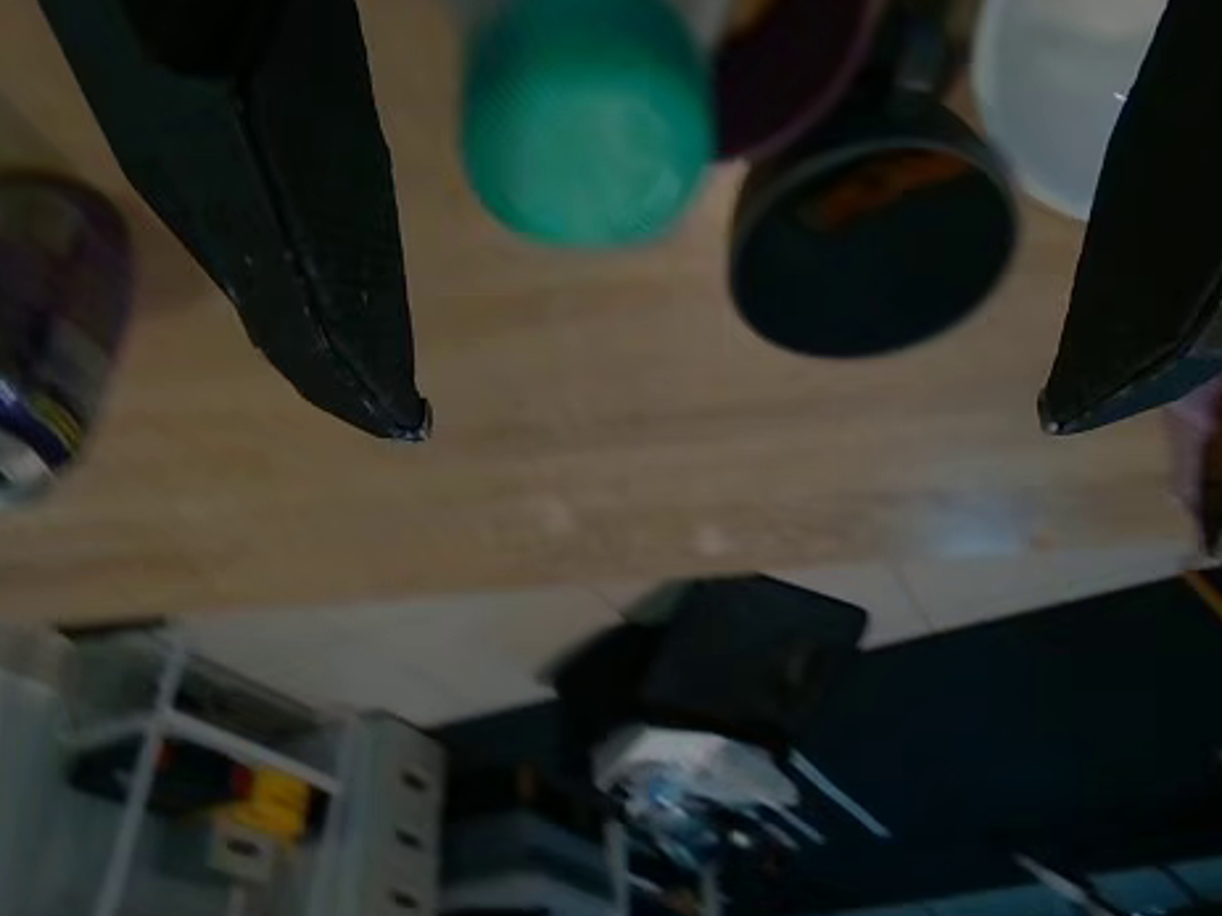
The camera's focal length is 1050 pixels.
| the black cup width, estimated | 0.095 meters |
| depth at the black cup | 0.374 meters |
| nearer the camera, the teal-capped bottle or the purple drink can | the teal-capped bottle |
